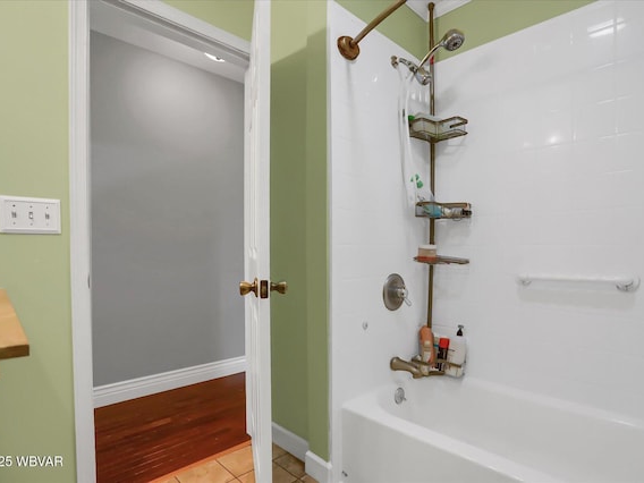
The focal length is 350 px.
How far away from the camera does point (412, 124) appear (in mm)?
1836

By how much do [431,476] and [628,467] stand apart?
78 cm

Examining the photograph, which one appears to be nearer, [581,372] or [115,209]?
[581,372]

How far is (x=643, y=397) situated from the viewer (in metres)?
1.36

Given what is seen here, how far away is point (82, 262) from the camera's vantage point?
126 centimetres

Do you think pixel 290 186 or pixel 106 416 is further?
pixel 106 416

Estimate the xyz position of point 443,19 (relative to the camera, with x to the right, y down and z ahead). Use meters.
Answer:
(0.71, -1.29, 2.00)

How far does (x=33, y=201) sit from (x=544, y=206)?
6.74ft

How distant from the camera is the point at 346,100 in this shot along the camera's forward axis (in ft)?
5.20

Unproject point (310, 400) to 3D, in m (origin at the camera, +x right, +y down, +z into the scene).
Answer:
(-0.05, 0.76, 1.67)

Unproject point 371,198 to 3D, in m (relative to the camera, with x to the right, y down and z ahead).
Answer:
(0.24, -0.21, 1.70)

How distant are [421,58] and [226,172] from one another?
1789 mm

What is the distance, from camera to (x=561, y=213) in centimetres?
158

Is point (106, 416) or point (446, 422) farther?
point (106, 416)

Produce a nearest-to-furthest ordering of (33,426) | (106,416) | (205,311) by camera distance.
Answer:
(33,426) < (106,416) < (205,311)

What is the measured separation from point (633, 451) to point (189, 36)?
256 centimetres

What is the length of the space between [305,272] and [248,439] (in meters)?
1.02

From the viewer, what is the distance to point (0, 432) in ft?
3.64

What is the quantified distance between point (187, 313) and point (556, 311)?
2.49 m

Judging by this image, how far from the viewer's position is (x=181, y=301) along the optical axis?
9.12 ft

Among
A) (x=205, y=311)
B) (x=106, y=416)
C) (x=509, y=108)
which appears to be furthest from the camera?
(x=205, y=311)

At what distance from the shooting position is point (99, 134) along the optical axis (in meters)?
2.42

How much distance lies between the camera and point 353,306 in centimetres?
161
